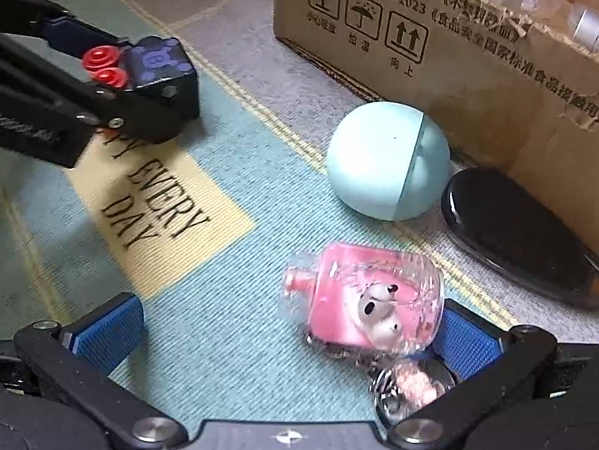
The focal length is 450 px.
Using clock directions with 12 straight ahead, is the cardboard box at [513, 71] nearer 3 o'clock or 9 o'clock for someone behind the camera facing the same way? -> 3 o'clock
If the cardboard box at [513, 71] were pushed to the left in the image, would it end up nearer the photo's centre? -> yes
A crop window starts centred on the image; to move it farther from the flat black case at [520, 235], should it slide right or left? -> left
